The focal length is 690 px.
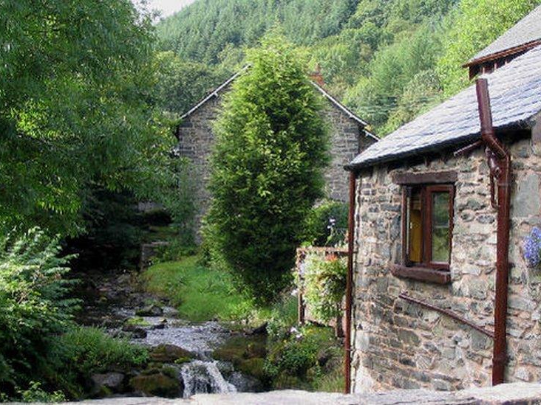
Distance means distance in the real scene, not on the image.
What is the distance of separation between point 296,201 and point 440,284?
11246mm

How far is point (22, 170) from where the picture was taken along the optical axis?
7425 mm

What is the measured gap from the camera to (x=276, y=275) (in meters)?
18.8

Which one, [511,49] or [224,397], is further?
[511,49]

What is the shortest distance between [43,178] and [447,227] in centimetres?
466

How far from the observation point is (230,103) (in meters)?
19.7

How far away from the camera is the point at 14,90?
6895 mm

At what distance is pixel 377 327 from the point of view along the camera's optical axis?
30.1 ft

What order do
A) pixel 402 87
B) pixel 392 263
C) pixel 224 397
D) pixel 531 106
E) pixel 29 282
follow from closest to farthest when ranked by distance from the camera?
1. pixel 224 397
2. pixel 531 106
3. pixel 392 263
4. pixel 29 282
5. pixel 402 87

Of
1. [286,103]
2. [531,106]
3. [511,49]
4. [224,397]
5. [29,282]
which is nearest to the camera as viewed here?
[224,397]

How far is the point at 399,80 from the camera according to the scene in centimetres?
6801

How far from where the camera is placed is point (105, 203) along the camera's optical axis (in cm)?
2971

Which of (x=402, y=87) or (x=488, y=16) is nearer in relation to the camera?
(x=488, y=16)

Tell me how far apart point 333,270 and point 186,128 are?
1875cm

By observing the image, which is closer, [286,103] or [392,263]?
[392,263]

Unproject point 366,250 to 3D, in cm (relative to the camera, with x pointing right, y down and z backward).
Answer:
(133, 66, -955)

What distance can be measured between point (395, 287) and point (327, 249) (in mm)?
4539

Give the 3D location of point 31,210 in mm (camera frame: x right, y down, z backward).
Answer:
(-2521, 86, -7255)

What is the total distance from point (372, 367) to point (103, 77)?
17.2 ft

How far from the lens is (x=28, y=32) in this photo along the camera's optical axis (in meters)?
6.92

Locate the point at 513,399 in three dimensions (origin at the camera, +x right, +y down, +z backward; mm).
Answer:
(1031, 838, -2943)

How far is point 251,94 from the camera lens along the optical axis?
63.0 ft

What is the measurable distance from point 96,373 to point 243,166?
760cm
